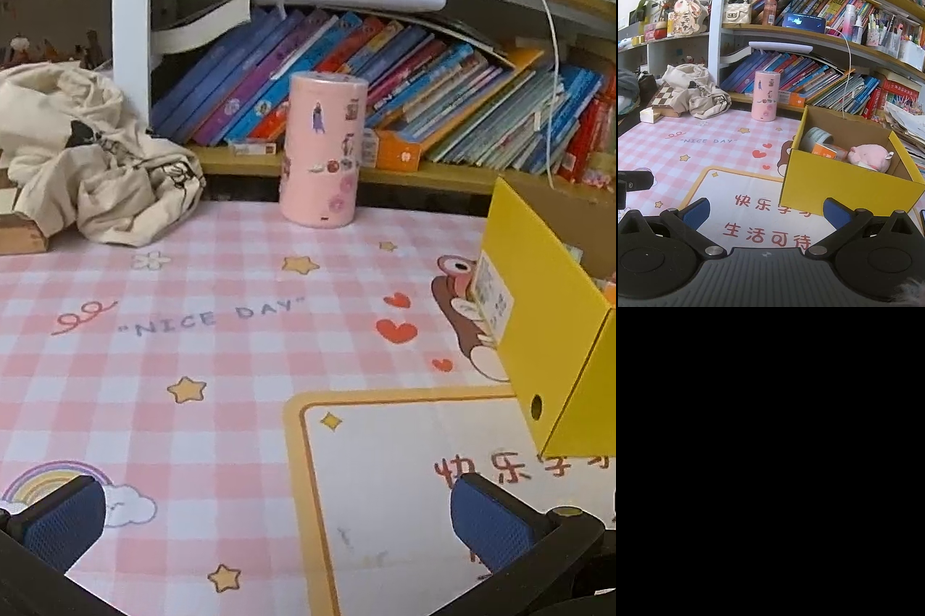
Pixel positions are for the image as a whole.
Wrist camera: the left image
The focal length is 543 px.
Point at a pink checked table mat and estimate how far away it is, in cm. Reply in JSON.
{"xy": [134, 371], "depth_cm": 37.4}
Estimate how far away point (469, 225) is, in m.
0.632
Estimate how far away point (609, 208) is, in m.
0.430
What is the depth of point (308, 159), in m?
0.543
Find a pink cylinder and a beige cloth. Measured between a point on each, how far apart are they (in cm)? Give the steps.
Pink cylinder: at (322, 150), depth ≈ 53.2 cm
Beige cloth: at (83, 153), depth ≈ 48.8 cm
Difference across the image ≈ 23.9 cm
Depth difference = 53.2 − 48.8 = 4.4 cm
Straight-line distance = √(difference across the image² + depth difference²) = √(23.9² + 4.4²) = 24.3 cm
